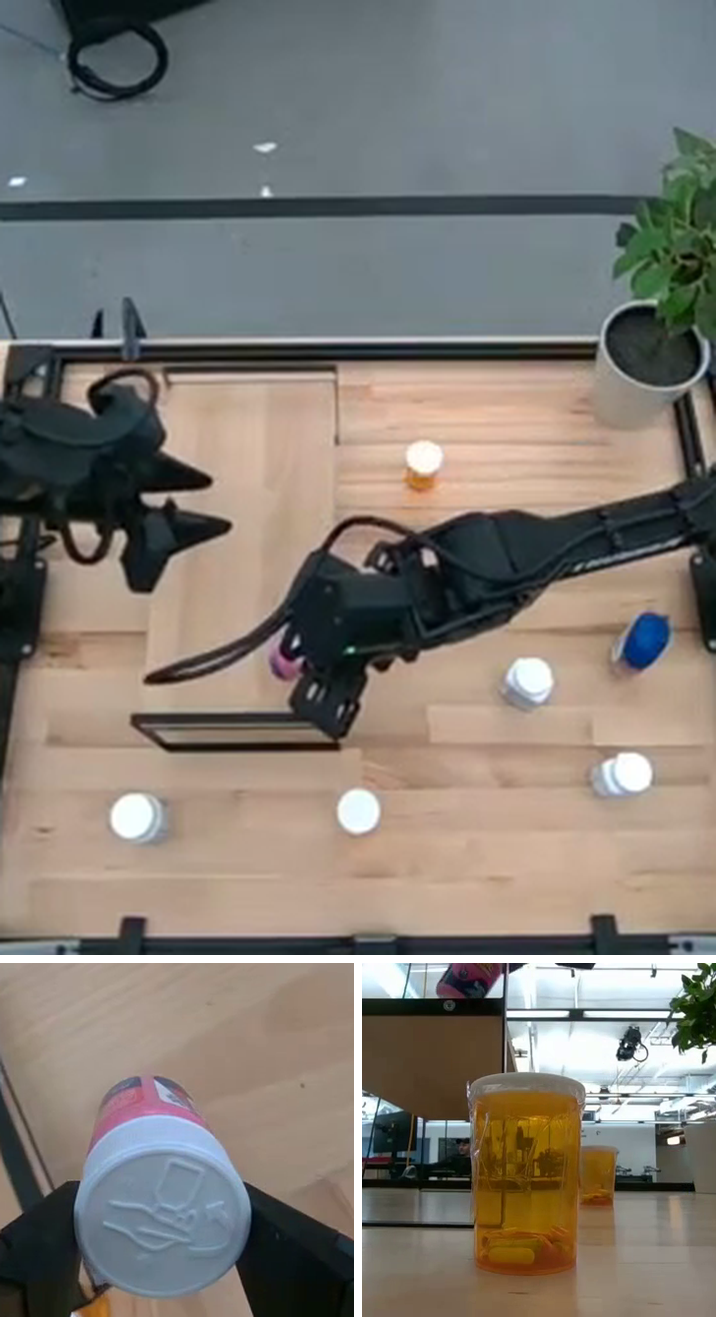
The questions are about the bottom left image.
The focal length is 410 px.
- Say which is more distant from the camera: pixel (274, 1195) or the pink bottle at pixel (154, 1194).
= pixel (274, 1195)
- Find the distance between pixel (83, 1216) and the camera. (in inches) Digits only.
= 3.5
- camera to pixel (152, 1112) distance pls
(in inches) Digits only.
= 4.0
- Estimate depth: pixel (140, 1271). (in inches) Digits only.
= 3.6
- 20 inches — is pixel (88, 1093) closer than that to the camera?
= yes
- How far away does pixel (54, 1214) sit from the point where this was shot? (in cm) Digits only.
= 8.1
